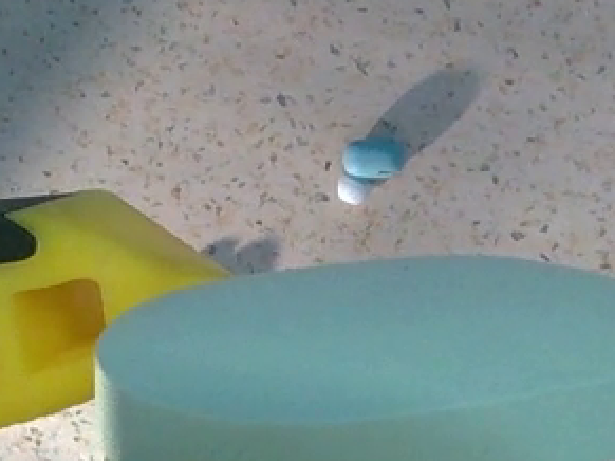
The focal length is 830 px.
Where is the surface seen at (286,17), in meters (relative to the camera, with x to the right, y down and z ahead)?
(-0.008, -0.079, 0.303)

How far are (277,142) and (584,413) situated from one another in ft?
0.788

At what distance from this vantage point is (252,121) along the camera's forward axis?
304 mm

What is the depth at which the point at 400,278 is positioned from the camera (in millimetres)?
92

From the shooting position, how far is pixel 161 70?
30.7 cm

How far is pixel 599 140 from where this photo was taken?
293 millimetres

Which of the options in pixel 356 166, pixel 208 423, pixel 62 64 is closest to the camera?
pixel 208 423

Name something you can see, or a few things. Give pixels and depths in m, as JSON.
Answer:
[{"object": "lid", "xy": [387, 383], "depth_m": 0.070}]

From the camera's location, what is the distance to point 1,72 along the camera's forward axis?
1.029ft

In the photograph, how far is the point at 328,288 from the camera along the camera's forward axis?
0.088 meters

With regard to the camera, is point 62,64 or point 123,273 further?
point 62,64

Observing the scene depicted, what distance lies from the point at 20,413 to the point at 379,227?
0.695 ft

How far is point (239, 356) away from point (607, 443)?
0.032 meters

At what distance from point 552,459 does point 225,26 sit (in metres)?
0.258

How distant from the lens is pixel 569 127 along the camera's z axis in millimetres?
294

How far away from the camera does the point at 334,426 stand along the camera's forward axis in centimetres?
6.6

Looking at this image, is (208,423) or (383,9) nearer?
(208,423)

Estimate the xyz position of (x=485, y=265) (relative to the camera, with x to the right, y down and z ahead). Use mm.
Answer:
(20, 4, 96)
